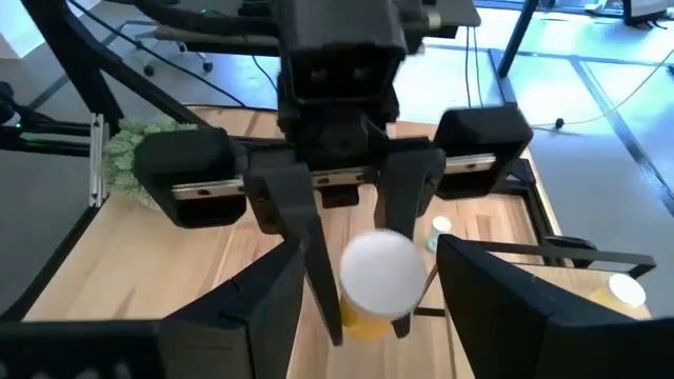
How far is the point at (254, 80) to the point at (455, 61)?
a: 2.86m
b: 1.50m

b

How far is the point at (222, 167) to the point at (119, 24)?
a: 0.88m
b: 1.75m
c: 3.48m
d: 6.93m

c

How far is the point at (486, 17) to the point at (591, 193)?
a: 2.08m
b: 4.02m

a

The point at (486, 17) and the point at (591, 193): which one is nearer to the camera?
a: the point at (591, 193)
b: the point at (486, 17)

a

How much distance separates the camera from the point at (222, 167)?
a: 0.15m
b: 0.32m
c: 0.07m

a

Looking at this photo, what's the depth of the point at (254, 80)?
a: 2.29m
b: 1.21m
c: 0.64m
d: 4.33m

a

